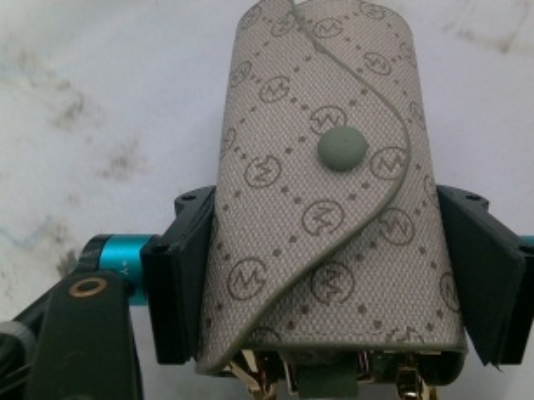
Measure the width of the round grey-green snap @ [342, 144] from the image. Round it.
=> 1cm.
